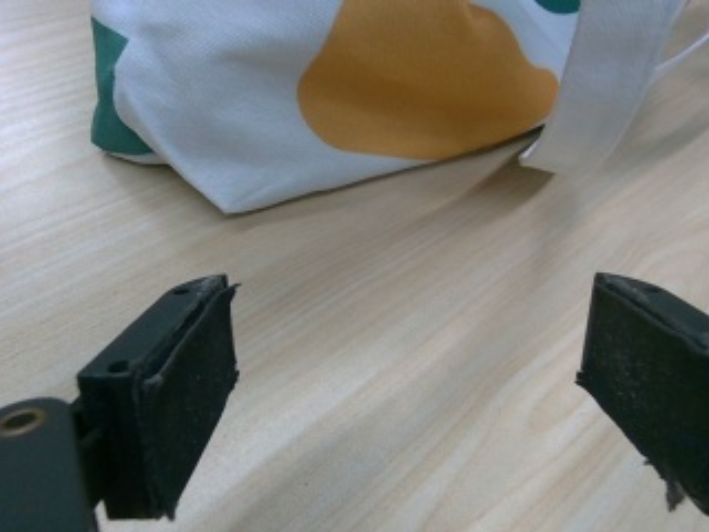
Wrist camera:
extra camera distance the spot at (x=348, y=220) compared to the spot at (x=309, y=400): 48 millimetres.
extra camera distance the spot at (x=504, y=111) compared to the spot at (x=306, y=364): 35 millimetres.
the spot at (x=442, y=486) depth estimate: 135 millimetres.
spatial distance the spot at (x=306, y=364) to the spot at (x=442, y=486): 54 millimetres.
